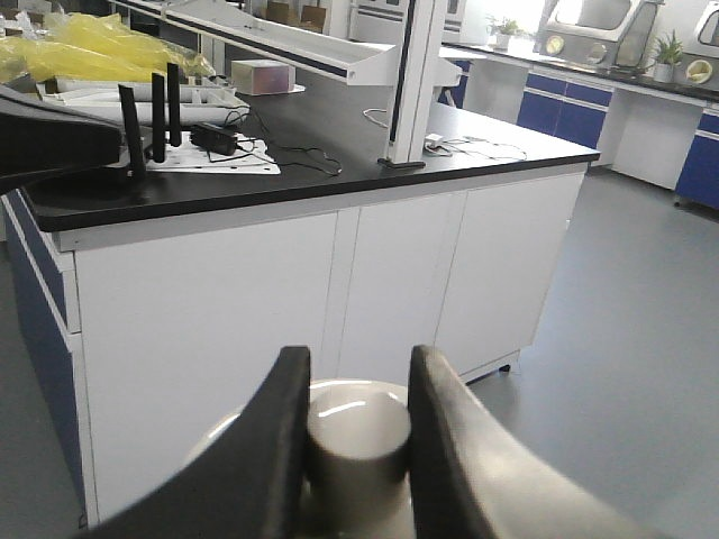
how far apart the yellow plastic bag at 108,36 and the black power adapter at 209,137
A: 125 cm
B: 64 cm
B
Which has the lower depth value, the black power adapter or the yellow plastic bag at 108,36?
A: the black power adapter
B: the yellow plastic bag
A
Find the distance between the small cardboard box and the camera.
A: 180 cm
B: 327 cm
A
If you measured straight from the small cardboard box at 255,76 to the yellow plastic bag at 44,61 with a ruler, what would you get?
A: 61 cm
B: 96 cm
A
